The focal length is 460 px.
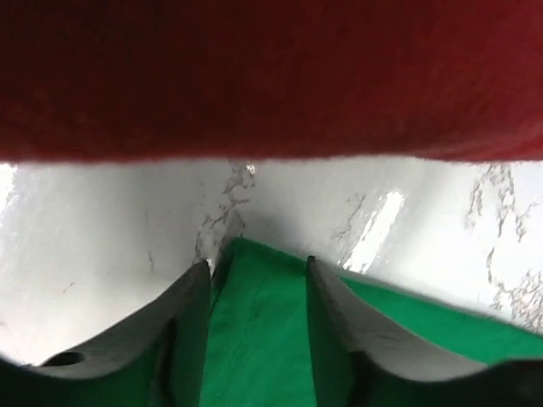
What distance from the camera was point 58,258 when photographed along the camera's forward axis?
135mm

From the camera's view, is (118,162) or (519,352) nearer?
(118,162)

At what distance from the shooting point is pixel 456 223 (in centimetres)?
17.7

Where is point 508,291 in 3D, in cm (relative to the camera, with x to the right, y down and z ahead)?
(10.4, 3.9, 20.0)

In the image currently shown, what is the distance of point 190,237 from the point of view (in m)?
0.146

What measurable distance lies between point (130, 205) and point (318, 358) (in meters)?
0.070

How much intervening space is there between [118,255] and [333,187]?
73 millimetres

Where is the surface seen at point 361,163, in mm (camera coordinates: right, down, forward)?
(30, -13, 155)

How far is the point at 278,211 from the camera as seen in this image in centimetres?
15.2

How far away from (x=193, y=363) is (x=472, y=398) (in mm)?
83

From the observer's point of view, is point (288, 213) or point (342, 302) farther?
point (288, 213)

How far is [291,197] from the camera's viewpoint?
15.1 centimetres

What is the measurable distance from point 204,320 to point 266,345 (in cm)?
4.7

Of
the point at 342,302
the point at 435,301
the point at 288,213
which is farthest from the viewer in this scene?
the point at 435,301

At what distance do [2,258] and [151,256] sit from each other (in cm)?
4.3

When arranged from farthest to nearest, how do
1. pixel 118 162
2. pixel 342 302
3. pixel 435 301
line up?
pixel 435 301 > pixel 118 162 > pixel 342 302

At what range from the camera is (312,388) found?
18.4 cm

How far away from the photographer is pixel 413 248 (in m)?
0.175

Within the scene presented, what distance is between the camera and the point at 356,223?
0.163m

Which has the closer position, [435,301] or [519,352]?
[435,301]

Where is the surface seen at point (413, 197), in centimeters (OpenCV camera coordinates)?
(5.1, -0.2, 16.6)

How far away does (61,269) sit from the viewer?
13.6 cm

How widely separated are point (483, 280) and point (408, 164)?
0.070 m
